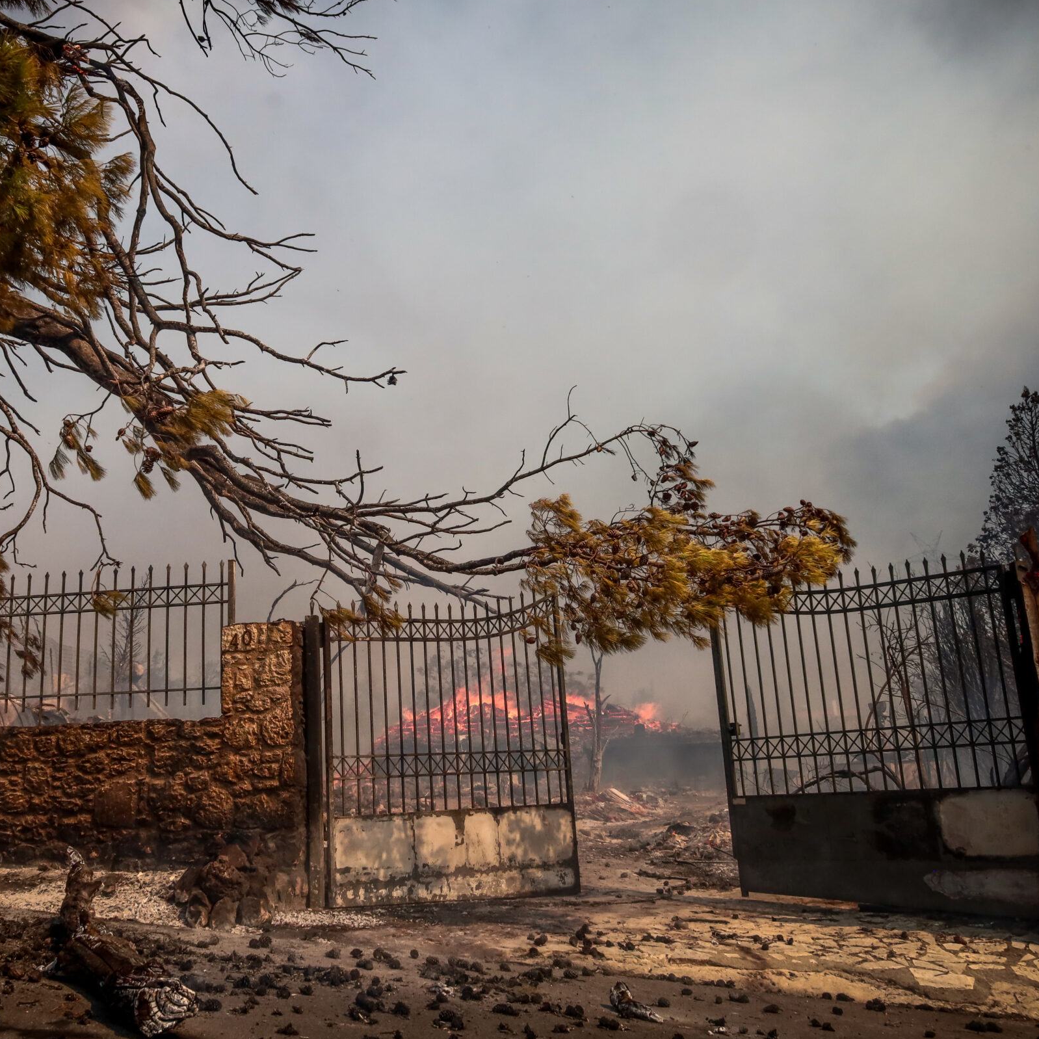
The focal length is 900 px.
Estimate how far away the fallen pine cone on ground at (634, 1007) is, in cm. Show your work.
Edges: (616, 982), (661, 1022)
Physical size ≈ 34.3 cm
Size in the image = √((661 - 616)² + (1022 - 982)²) = 60 px
Distance from the camera = focal length · physical size / size in the image = 900 · 34.3 / 60 = 514.5 cm
